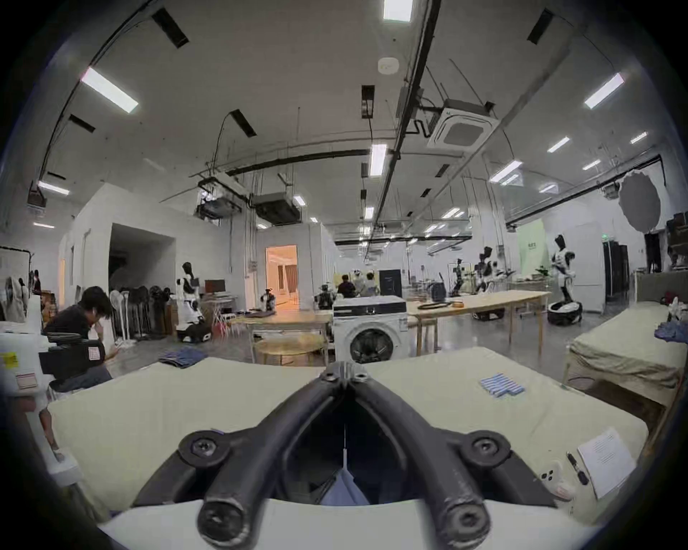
Prompt: For this image, determine the depth of point [252, 321]. (in metres) Return JSON.
Response: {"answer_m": 1.65}

Prompt: Which lies at a shorter distance from the camera: point [198, 158] or point [178, 212]? Return JSON.
Response: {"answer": "point [178, 212]"}

Prompt: I wonder if point [273, 221] is further away from the camera than point [330, 186]. Return JSON.
Response: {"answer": false}

Prompt: Give the depth of point [492, 141] relative to the camera. (in metres) Return JSON.
Response: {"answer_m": 4.63}

